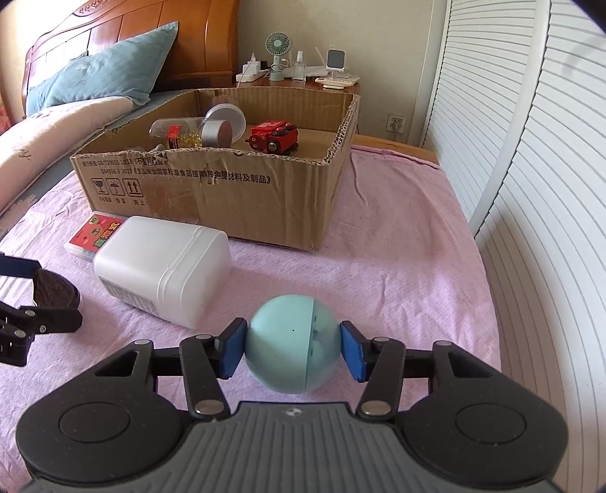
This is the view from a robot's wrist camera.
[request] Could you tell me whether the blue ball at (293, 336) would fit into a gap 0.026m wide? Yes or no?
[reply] No
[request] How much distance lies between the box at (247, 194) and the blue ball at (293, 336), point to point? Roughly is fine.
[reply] 11cm
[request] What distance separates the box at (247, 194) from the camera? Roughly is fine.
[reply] 19cm
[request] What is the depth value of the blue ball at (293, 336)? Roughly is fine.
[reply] 11cm
